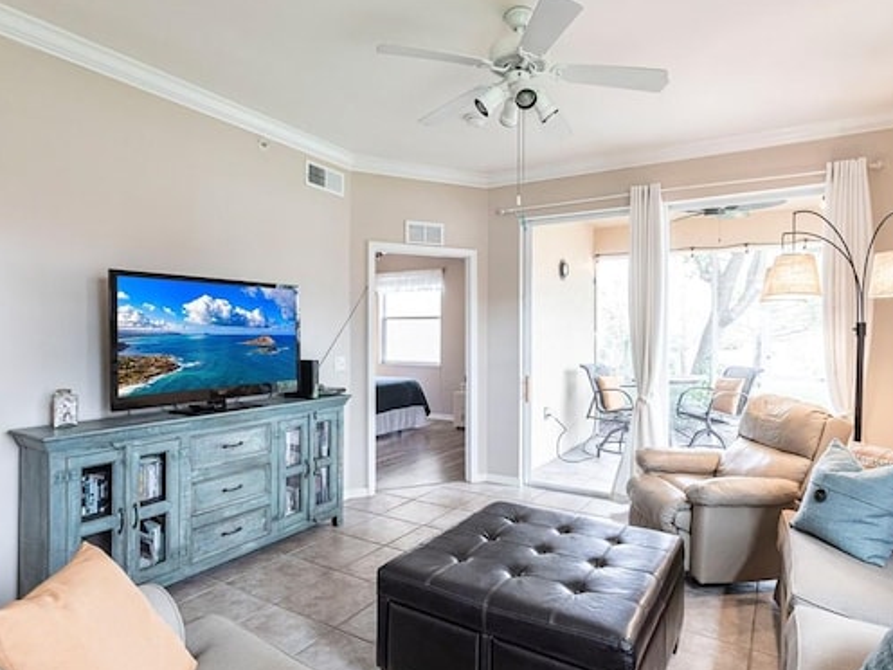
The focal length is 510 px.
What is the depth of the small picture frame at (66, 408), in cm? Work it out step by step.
Edge pixels: (64, 388), (64, 427)
True size ≈ 19.2 cm
Size in pixels = 427 - 388 = 39 px
Depth = focal length · true size / size in pixels = 510 · 19.2 / 39 = 251.1 cm
